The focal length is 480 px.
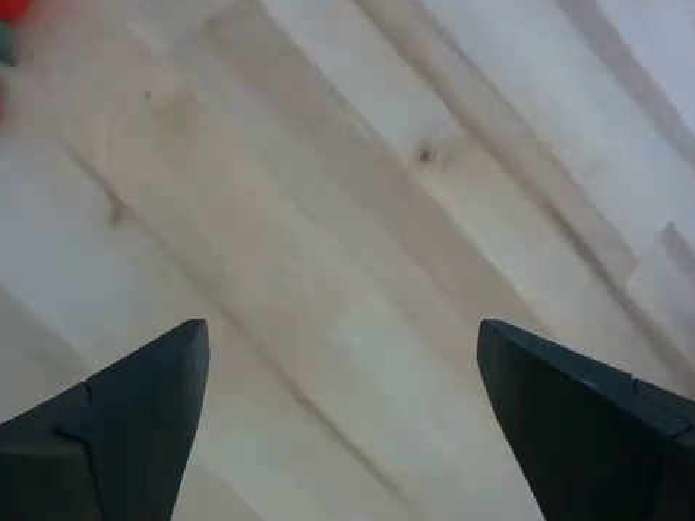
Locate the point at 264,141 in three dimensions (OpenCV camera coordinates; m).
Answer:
(-0.031, -0.044, 0.175)

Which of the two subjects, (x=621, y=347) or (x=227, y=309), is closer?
(x=227, y=309)

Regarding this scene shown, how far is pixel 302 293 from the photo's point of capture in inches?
7.00

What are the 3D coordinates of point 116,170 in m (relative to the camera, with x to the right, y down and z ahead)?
(-0.079, -0.031, 0.157)

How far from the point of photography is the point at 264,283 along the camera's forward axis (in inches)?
6.81

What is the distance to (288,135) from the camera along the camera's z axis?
17.9 cm

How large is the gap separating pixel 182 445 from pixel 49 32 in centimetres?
14.6

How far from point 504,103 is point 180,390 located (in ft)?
0.610

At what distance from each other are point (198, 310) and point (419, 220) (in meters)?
0.093

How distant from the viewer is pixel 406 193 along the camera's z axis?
0.638 feet

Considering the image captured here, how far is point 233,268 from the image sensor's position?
0.169 meters

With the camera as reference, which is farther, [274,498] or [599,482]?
[274,498]

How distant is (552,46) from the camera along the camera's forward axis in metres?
0.223

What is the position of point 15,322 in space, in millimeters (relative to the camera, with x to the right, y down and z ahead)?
(-106, 20, 145)

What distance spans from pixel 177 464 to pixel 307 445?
0.098 m

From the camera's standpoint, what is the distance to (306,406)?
0.578ft

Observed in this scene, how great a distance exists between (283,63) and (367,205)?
0.063m

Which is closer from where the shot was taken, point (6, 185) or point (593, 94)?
point (6, 185)

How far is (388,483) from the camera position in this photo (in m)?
0.186

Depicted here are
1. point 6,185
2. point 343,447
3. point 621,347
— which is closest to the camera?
point 6,185

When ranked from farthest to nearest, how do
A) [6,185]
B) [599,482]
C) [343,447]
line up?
[343,447] → [6,185] → [599,482]

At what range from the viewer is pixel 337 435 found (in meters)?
0.180

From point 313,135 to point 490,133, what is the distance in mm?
79
